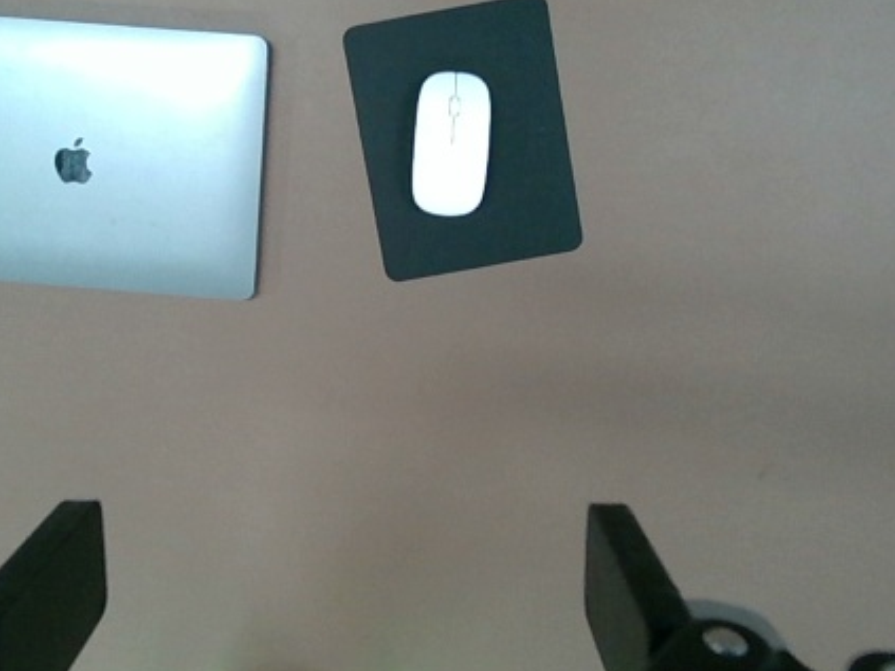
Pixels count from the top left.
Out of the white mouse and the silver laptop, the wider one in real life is the silver laptop.
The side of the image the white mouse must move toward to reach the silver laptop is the left.
